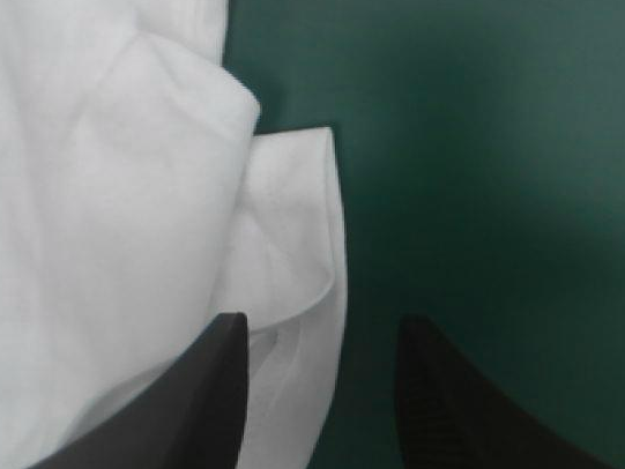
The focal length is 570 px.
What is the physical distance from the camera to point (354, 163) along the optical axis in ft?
0.467

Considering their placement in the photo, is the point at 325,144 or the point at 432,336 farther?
the point at 325,144

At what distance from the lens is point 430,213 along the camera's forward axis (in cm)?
14.2

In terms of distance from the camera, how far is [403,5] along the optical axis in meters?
0.131

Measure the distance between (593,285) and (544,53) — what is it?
0.184 ft

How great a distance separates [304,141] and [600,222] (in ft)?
0.237

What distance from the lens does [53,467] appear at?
0.224 feet

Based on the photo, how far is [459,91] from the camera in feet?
0.436

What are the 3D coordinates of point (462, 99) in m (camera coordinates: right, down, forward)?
(0.035, -0.032, 0.133)

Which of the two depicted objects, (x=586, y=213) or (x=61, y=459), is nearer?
(x=61, y=459)

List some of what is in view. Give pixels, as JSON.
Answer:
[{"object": "sleeve hem", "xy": [295, 245]}]

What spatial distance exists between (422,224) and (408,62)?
40mm

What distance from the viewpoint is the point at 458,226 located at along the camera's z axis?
14.1 centimetres

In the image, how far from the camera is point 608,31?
123mm

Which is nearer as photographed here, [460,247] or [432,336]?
[432,336]

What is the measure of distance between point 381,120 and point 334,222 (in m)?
0.028

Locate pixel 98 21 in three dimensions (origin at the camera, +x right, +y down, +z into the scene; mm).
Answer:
(-53, -52, 139)

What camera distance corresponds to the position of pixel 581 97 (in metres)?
0.128
